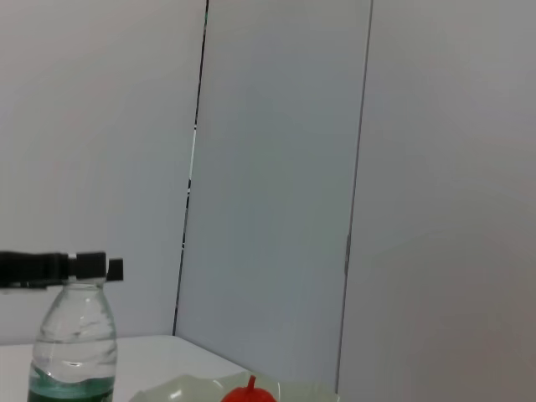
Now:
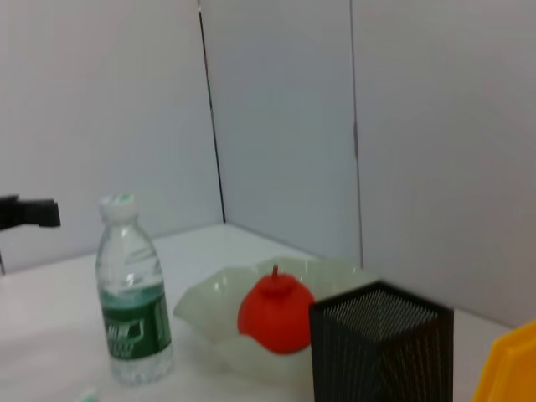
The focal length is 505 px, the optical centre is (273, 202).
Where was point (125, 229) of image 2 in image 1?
[85, 297]
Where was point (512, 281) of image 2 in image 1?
out of view
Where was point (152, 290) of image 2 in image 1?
[99, 382]
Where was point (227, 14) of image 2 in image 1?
[224, 118]
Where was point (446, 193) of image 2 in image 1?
[449, 322]
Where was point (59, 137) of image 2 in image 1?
[15, 205]
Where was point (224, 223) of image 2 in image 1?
[173, 335]
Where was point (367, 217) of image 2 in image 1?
[350, 342]
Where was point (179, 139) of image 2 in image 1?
[146, 233]
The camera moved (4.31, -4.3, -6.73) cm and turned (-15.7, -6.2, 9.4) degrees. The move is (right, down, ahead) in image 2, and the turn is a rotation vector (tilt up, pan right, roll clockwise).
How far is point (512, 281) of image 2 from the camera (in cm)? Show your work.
Same point in image 1: out of view, so can't triangulate
Depth by eye ≈ 51.3 cm
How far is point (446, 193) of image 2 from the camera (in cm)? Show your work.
Same point in image 1: (449, 322)
Lens distortion: small
Corrected for the turn = (449, 322) rotated by (15.7, 6.2, -9.4) degrees = (515, 149)
Shift in x = 515 - 446 = 69 px
Pixels from centre = 515 - 273 = 242 px
Depth = (focal length × move right - pixels from centre × move ahead) / shift = (505 × 4.31 - 242 × (-6.73)) / 69 = (2176.55 - (-1628.66)) / 69 = 3805.21 / 69 = 55.1 cm
